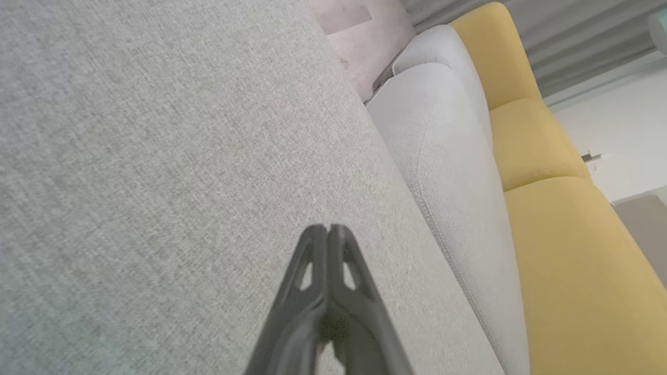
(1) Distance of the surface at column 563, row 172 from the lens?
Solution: 1.6 m or so.
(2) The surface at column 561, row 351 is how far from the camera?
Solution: The depth is 0.9 m.
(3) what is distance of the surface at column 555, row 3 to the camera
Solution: The surface at column 555, row 3 sits about 3.1 m away.
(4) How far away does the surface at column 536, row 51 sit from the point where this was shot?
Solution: That's 3.3 m.
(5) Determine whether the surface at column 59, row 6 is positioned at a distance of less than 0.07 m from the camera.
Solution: No
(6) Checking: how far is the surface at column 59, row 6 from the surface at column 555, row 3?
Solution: Roughly 3.7 m.
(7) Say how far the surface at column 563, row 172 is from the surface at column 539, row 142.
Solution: Roughly 0.3 m in a straight line.
